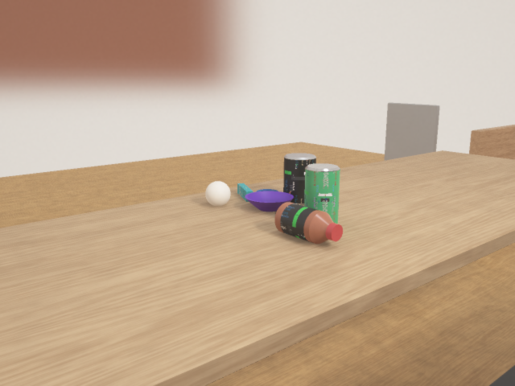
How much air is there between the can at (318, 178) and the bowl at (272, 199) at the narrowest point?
Roughly 0.080 m.

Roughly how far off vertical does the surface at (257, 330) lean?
Roughly 90 deg.

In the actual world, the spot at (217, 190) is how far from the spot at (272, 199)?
Roughly 0.129 m.

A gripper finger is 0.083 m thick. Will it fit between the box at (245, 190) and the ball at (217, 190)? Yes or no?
No.

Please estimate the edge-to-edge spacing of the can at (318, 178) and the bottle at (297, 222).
Roughly 0.011 m.

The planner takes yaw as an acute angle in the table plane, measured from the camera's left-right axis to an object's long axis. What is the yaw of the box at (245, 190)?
Roughly 75 deg.

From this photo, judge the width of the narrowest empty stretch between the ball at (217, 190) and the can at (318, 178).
Roughly 0.206 m.

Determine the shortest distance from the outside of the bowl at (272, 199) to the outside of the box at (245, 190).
Roughly 0.023 m.

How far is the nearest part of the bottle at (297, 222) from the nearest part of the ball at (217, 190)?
Roughly 0.212 m.

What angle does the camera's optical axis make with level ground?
Roughly 13 deg.

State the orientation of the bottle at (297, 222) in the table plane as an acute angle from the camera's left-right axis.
Roughly 50 deg.

